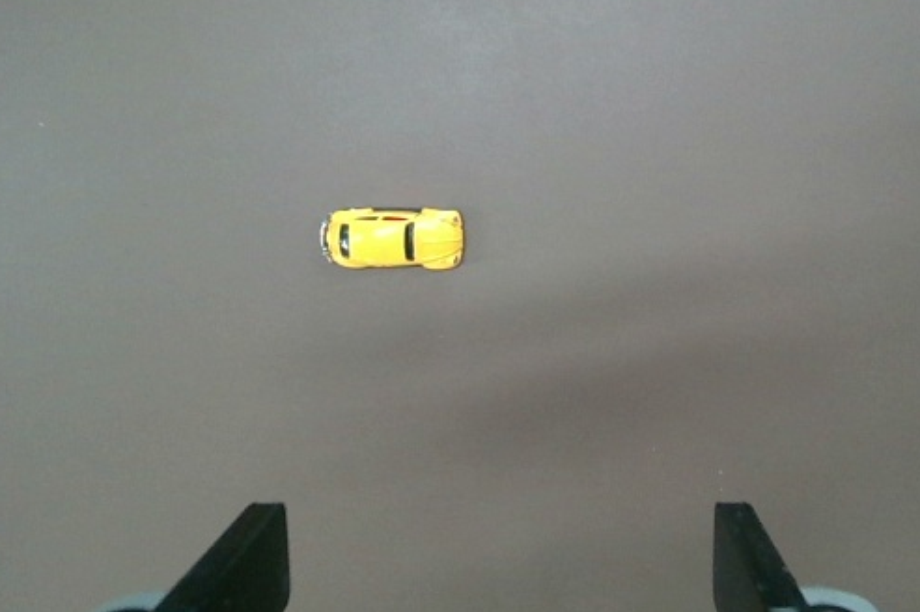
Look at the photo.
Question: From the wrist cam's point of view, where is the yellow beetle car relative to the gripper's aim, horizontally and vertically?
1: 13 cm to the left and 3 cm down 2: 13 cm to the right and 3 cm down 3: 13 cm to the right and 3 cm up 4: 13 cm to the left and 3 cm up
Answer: 4

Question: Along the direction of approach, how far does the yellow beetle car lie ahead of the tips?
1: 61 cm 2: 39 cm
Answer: 2

